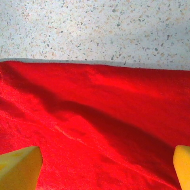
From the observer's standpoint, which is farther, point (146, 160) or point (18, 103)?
point (18, 103)

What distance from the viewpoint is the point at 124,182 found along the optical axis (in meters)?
0.171

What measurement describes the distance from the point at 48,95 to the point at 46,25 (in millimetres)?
98

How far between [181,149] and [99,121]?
10.0cm

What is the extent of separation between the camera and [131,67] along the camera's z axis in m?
0.165

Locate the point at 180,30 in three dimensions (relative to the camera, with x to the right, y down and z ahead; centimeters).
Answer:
(8.1, -6.1, 14.2)

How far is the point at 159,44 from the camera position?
5.94 inches

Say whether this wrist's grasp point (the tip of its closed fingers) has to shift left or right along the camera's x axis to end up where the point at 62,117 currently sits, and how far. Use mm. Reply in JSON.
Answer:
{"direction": "left", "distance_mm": 46}

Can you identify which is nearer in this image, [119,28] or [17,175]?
[17,175]

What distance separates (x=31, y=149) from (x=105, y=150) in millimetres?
95

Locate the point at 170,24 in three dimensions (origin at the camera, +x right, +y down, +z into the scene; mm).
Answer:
(73, -68, 145)

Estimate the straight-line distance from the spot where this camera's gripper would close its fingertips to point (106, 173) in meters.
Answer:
0.106

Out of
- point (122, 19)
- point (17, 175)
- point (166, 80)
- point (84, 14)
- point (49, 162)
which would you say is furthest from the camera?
point (49, 162)

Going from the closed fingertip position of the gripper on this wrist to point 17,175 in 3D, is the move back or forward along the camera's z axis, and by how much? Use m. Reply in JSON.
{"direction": "back", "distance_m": 0.019}

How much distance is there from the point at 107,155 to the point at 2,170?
0.117 m

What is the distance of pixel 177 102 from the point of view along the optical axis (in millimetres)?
139

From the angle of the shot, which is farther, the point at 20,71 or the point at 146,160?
the point at 20,71

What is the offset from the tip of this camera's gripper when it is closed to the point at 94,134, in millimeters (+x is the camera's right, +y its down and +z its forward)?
(-8, 7, 77)

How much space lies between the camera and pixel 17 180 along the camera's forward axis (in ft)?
0.239

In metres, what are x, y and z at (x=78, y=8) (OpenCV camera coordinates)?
(-0.020, -0.106, 0.192)

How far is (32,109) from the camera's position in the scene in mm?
211

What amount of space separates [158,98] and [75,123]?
0.314 ft

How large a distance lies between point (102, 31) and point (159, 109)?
0.354 feet

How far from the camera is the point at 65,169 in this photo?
0.209 metres

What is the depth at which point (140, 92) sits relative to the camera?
0.154m

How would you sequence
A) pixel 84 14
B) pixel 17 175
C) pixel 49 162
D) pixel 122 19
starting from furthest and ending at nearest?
1. pixel 49 162
2. pixel 84 14
3. pixel 122 19
4. pixel 17 175

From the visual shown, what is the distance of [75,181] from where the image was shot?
0.202 meters
